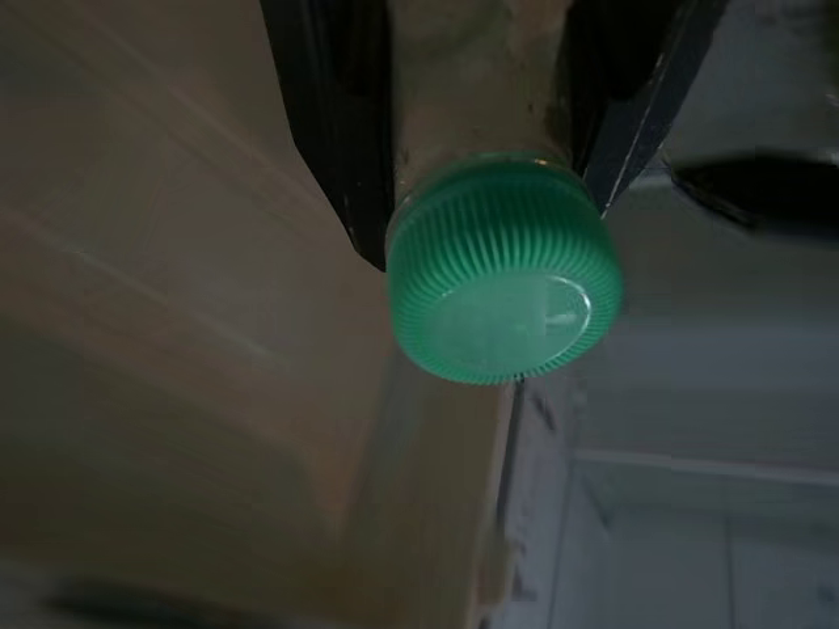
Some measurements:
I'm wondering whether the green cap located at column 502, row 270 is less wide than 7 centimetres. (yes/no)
yes
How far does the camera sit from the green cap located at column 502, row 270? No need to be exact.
6 centimetres
